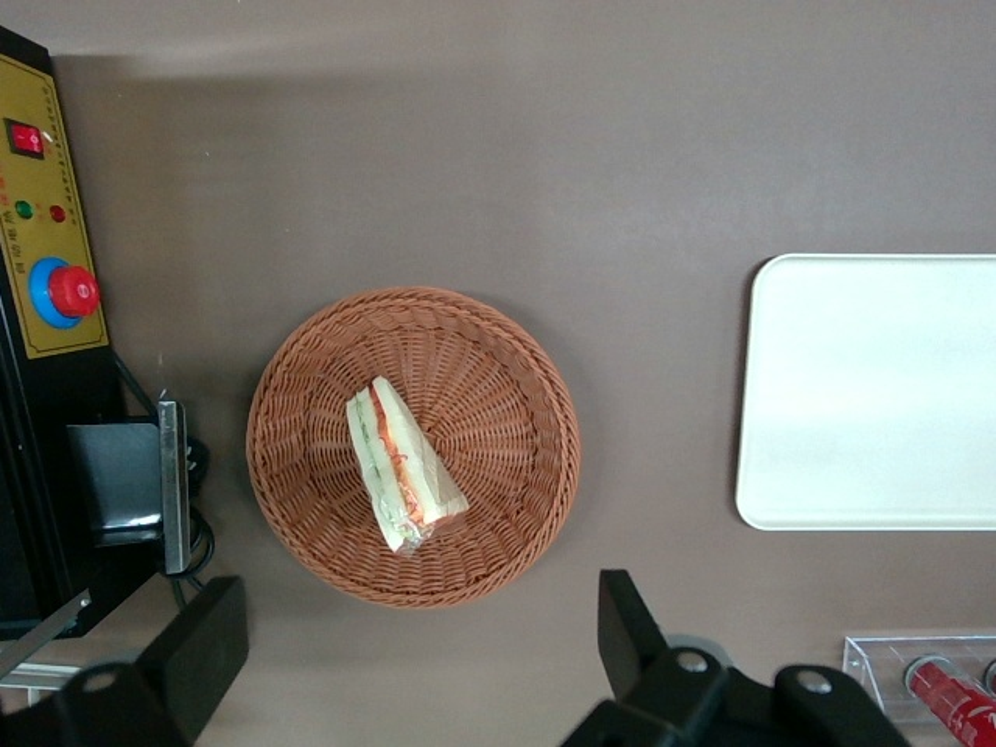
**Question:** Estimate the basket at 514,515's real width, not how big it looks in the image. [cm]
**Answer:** ~29.1 cm.

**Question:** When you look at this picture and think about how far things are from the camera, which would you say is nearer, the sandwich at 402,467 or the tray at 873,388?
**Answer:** The sandwich.

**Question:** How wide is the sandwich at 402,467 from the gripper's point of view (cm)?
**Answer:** ~6.3 cm.

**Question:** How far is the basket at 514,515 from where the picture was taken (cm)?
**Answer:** ~57.3 cm.

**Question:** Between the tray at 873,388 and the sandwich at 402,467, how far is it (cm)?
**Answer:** ~44.4 cm.

